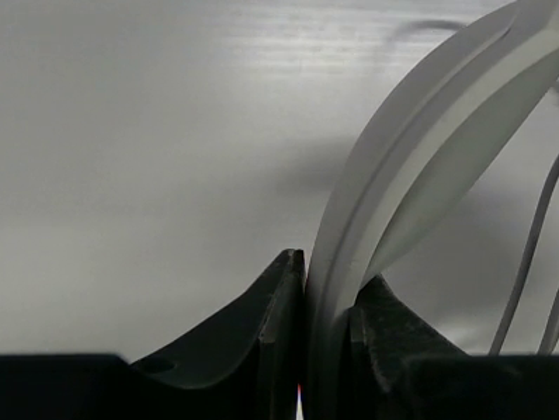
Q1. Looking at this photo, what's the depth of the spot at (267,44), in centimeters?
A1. Its depth is about 25.0 centimeters.

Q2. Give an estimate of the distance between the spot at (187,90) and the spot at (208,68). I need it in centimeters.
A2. They're about 1.4 centimeters apart.

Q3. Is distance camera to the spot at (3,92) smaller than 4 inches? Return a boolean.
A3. False

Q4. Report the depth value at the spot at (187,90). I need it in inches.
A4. Roughly 9.7 inches from the viewpoint.

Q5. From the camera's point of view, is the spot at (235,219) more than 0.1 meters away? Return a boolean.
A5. True

